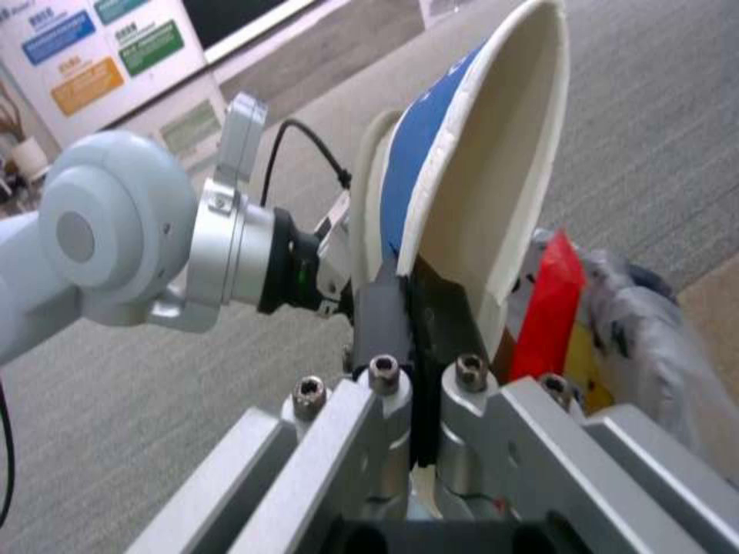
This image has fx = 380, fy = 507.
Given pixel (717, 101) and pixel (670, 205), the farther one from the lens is pixel (717, 101).
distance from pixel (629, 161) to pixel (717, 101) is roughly 244 mm
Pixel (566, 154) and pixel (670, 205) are 280 mm apart.
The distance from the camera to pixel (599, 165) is 907 mm.
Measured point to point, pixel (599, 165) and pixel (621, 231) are 210 mm apart.
